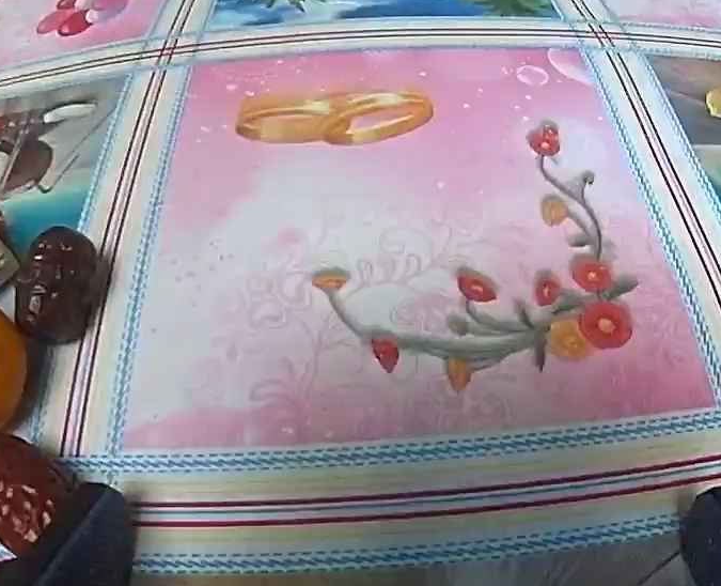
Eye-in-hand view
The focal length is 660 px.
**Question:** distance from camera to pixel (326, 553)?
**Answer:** roughly 11 cm

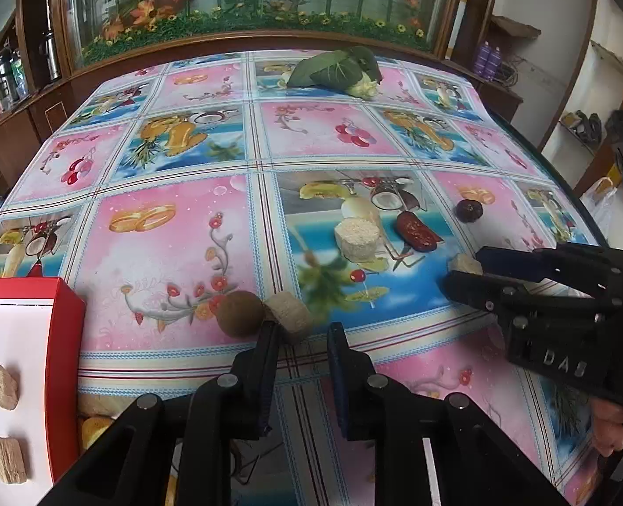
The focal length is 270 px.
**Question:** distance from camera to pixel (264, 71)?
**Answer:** roughly 34 cm

